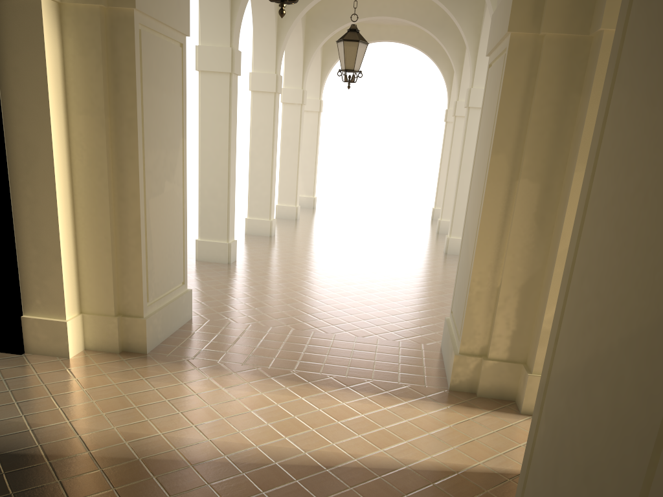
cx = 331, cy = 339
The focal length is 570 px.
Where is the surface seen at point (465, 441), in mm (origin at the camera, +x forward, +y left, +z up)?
(5208, -1228, -944)

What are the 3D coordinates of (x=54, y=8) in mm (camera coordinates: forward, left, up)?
(5421, 2646, 3165)

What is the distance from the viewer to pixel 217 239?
452 inches

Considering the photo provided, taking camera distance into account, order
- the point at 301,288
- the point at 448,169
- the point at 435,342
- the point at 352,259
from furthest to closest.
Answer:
the point at 448,169 > the point at 352,259 > the point at 301,288 > the point at 435,342

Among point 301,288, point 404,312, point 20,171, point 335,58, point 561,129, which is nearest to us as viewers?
point 561,129

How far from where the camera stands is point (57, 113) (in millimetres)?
5657

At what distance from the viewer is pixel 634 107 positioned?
2137mm

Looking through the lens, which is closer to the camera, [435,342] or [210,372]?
[210,372]

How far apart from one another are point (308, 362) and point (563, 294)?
14.1ft

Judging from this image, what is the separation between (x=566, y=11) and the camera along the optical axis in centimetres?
497

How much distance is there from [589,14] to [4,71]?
5.44 meters

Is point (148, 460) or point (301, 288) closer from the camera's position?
point (148, 460)

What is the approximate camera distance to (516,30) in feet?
16.9

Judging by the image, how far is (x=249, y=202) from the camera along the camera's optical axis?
15.0m

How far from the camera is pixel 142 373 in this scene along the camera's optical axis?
608 centimetres

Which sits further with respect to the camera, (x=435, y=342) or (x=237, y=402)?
(x=435, y=342)

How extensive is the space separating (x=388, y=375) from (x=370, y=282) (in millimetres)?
4666

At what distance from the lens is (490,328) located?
20.0 feet

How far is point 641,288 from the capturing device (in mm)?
1909

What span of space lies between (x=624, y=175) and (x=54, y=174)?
5.39 meters

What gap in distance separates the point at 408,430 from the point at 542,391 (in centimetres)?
251

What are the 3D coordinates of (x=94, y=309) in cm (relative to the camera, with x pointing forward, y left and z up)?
(647, 271, 33)

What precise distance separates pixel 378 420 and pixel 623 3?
3.88m
